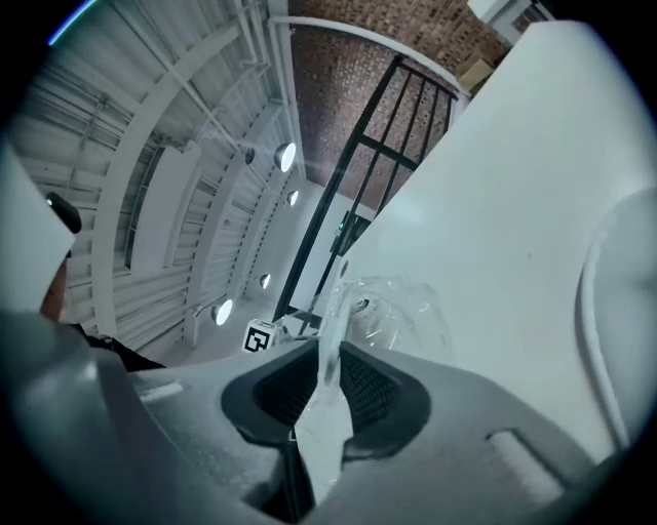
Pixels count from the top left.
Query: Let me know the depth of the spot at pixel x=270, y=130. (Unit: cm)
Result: 271.5 cm.
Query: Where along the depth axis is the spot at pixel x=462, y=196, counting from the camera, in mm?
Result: 132 mm.
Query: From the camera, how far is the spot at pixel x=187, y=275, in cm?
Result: 231.4 cm.
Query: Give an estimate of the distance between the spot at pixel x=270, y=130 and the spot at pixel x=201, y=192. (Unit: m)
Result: 2.135 m.
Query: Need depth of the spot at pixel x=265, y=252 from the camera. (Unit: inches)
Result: 208.3 in.
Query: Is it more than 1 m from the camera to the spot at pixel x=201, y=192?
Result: Yes.
